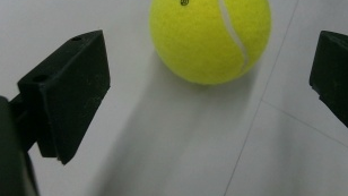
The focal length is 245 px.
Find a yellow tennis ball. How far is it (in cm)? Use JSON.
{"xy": [210, 22], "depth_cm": 10.7}
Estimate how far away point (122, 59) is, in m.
0.155
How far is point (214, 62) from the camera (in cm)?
11.3
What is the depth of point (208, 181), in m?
0.130
